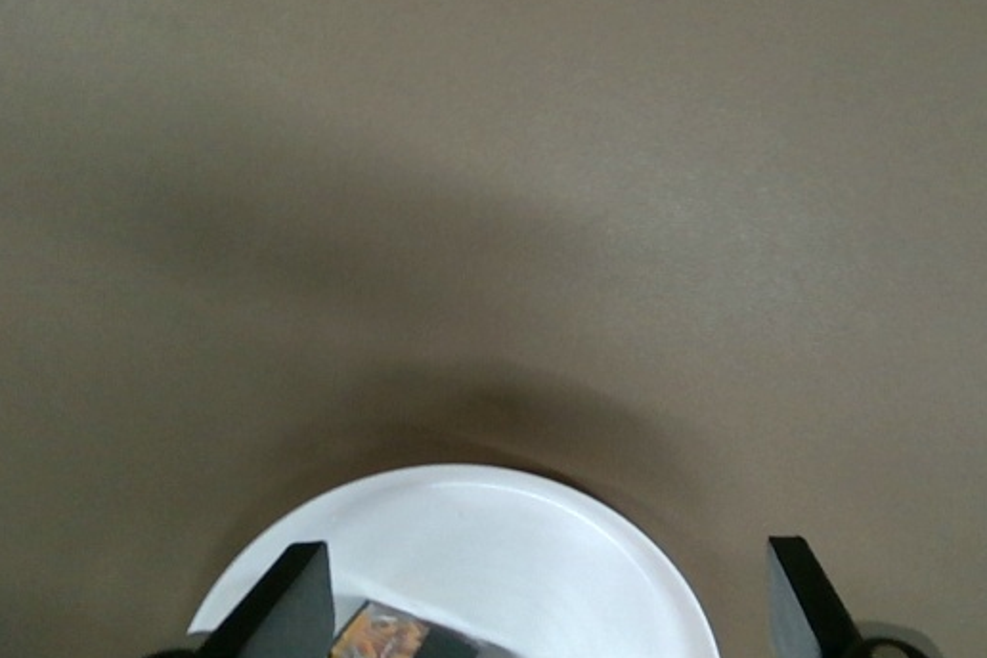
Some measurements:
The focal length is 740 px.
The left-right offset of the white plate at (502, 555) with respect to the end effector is 2.1cm to the left.
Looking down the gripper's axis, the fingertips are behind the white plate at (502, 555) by 8.6cm.
